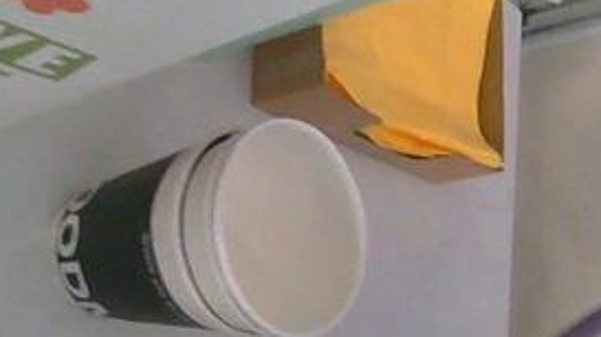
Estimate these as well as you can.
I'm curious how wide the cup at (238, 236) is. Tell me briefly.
7.3 centimetres
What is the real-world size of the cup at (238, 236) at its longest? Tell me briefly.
Somewhere around 13.6 centimetres.
